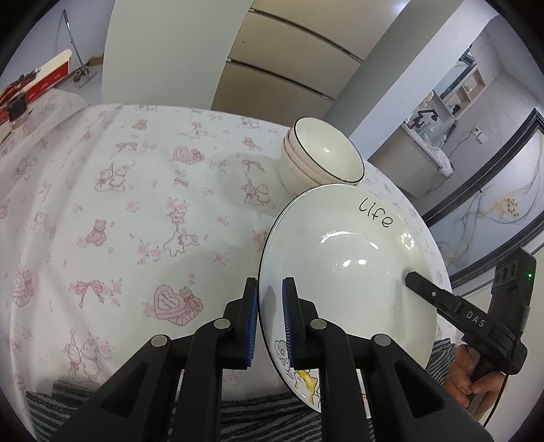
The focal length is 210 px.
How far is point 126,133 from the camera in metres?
0.231

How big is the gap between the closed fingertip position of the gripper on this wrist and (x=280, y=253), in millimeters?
26

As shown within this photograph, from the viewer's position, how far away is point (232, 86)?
2.363 ft

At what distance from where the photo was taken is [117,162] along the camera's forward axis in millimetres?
203

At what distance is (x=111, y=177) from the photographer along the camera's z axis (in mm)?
190

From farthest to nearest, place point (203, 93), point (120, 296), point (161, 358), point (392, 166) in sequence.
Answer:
point (392, 166) > point (203, 93) > point (120, 296) > point (161, 358)

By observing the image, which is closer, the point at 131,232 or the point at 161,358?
the point at 161,358

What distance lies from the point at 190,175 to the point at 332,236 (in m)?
0.182

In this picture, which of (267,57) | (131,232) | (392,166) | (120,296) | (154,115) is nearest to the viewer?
(120,296)

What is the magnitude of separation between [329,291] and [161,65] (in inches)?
45.15

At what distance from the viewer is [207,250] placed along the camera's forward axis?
8.03 inches

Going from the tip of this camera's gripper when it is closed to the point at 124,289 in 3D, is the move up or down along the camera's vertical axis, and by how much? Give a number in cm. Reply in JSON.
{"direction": "down", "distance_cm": 2.0}

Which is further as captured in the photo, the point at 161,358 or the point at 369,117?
the point at 369,117

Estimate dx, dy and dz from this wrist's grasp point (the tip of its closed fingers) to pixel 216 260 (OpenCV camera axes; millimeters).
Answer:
(-56, -3, 72)

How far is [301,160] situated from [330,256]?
0.117 m

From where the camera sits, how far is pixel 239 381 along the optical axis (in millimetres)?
149

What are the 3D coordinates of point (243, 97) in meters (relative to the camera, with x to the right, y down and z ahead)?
(-0.124, -0.571, 0.772)

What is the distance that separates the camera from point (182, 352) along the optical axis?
0.066 m

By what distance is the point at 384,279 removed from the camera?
0.190 m

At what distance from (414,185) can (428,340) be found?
1708mm

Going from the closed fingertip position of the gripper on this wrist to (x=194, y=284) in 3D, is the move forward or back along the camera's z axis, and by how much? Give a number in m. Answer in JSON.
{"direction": "forward", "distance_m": 0.050}

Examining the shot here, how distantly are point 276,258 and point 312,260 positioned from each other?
43 mm

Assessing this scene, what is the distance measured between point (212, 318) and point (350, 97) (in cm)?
139.5

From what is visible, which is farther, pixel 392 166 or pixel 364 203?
pixel 392 166

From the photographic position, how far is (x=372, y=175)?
0.483 meters

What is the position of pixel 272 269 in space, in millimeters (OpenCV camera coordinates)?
(0, 26, 133)

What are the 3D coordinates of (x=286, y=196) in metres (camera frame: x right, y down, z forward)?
(0.020, -0.046, 0.293)
